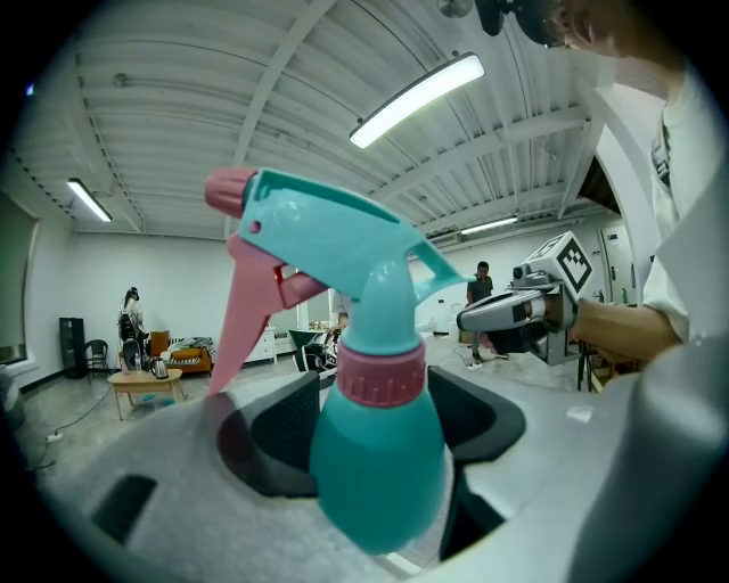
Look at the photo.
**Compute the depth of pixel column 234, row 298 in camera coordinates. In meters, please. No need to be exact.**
It's roughly 0.08 meters from the lens.

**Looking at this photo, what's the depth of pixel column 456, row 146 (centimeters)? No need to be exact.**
It's about 159 centimeters away.

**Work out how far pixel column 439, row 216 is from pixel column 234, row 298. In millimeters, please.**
It's about 4112 millimeters.

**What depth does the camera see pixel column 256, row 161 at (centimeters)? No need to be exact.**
About 158 centimeters.

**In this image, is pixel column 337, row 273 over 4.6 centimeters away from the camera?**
yes

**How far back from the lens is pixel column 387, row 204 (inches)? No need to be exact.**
The depth is 117 inches.

